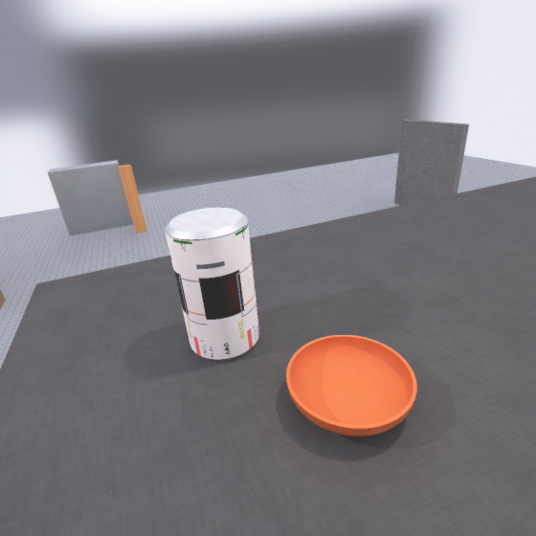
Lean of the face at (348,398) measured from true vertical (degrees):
90
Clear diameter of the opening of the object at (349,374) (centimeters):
8.6
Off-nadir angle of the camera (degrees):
63
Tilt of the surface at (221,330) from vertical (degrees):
0
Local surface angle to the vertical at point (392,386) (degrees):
59
